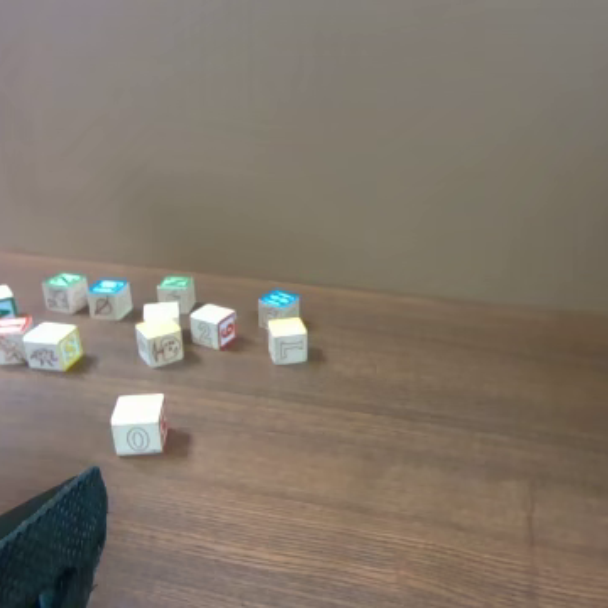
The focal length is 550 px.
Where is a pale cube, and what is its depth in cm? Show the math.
Pixel: (137, 419)
Edge pixels: (138, 396), (141, 453)
Size in pixels = sqrt((141 - 138)**2 + (453 - 396)**2) = 57 px
Physical size ~ 3.8 cm
Distance from the camera = focal length * physical size / size in pixels = 550 * 3.8 / 57 = 36.7 cm
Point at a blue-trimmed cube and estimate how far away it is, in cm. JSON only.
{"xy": [281, 303], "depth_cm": 53.0}
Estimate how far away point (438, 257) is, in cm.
62.0
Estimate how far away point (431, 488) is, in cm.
35.7
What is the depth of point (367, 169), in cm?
59.0
